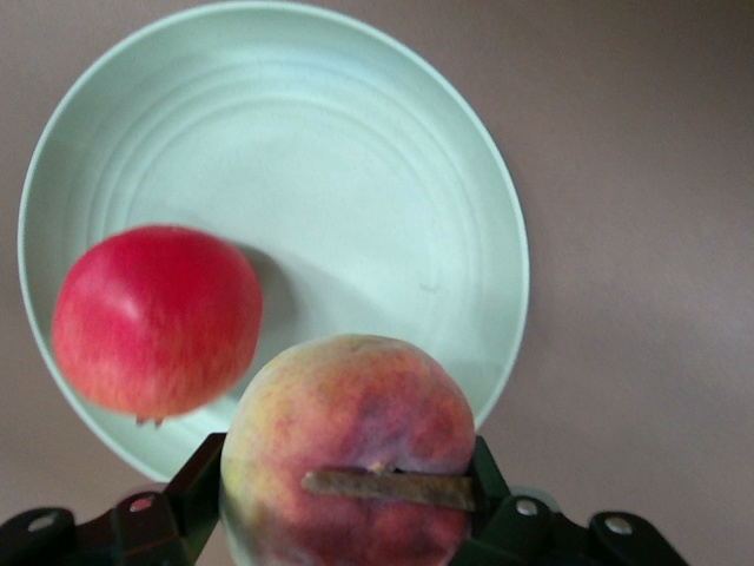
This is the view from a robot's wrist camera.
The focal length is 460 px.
The three-part move needed to put the fingertips on the peach at (x=351, y=400) is 0.00 meters right, 0.03 meters up and 0.04 meters back.
The TCP must translate sideways to align with the pomegranate at (x=158, y=313), by 0.07 meters left.
In the plane perpendicular to the gripper's axis, the tool must move to align with the plate at (x=278, y=129) by 0.03 meters left and 0.12 meters up.
To point straight at the pomegranate at (x=158, y=313), the robot's hand shifts in its camera picture up.
Along the tool axis, the plate at (x=278, y=129) sits beyond the tool tip by 0.05 meters.
